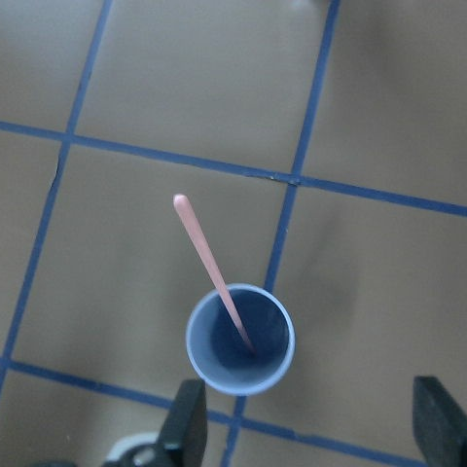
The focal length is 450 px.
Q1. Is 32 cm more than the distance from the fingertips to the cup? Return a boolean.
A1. true

